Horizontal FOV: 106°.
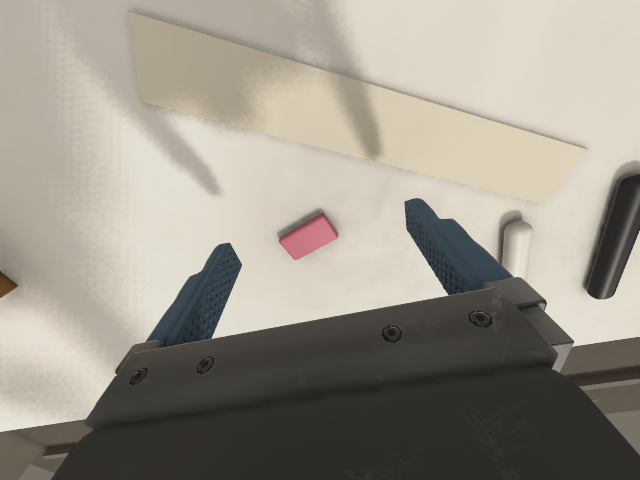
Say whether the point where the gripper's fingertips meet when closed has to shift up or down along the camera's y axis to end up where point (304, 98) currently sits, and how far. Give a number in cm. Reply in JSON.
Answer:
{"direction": "up", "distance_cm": 8.5}

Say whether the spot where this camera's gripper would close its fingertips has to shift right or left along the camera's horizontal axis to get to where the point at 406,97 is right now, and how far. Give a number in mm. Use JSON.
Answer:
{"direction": "right", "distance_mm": 56}

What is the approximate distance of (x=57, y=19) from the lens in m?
0.132

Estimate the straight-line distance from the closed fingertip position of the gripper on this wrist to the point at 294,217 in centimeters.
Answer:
5.0

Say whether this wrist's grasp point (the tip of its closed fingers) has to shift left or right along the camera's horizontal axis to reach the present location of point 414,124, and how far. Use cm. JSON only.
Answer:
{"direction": "right", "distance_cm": 6.4}

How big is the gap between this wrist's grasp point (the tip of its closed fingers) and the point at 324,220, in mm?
39

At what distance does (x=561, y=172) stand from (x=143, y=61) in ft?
0.944

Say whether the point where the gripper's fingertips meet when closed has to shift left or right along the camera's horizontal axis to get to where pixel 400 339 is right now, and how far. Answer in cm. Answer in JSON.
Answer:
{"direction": "right", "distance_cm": 2.1}

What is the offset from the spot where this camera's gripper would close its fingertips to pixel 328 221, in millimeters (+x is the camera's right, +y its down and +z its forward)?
(9, -12, 39)

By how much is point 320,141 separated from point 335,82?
0.035 metres

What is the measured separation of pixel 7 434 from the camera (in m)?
2.012

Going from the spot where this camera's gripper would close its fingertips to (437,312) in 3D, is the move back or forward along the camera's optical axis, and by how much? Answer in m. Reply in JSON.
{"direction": "back", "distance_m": 0.093}

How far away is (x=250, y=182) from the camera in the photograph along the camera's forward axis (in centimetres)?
18.2

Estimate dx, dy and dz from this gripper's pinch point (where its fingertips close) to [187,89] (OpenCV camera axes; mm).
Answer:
(-79, -89, -7)

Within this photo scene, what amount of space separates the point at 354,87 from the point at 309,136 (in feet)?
0.130

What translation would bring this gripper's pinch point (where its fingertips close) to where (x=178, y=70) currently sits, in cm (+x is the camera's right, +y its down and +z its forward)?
(-8.1, -9.7, -1.2)

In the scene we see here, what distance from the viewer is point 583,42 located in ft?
0.460

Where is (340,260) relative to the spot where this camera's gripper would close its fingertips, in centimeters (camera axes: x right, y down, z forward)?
(2.1, 2.2, 6.8)

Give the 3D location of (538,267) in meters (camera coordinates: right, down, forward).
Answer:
(0.208, 0.026, 0.230)

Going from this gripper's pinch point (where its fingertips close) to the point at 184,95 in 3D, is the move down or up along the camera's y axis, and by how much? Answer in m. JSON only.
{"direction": "up", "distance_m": 0.086}
